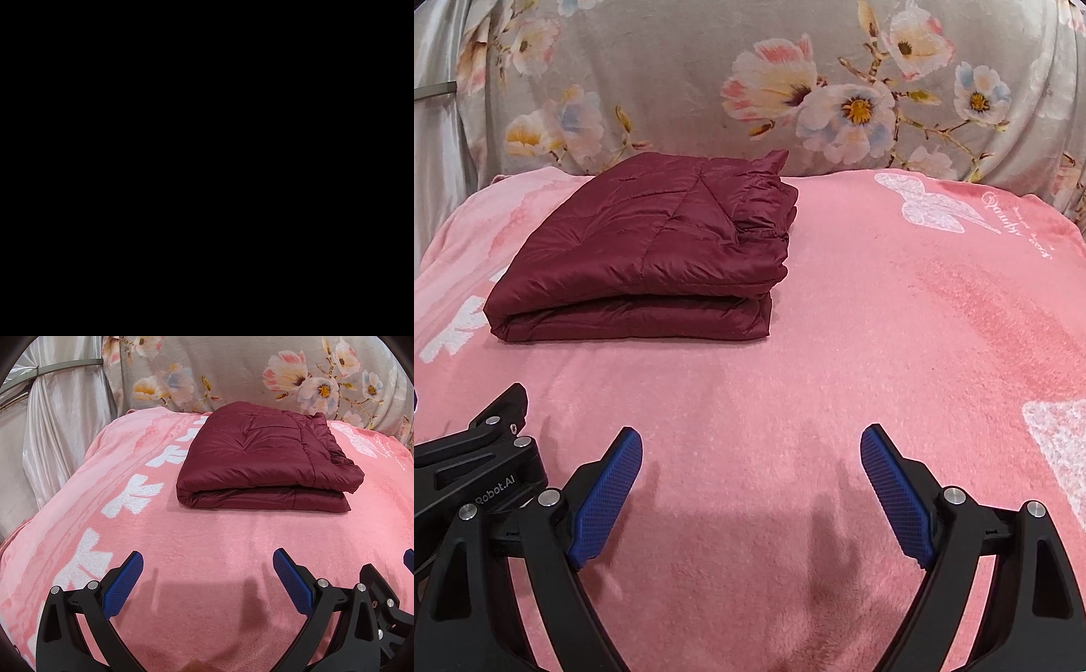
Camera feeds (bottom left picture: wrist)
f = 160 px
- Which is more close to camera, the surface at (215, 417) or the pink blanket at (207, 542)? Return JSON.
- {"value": "pink blanket at (207, 542)"}
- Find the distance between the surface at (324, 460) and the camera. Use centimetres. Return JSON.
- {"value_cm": 15.7}
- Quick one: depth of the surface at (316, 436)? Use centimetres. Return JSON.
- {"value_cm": 19.5}
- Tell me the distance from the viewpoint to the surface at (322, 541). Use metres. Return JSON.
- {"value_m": 0.142}
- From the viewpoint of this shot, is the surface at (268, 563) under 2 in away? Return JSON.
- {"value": false}
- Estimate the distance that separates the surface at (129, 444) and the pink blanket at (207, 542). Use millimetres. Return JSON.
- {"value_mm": 451}
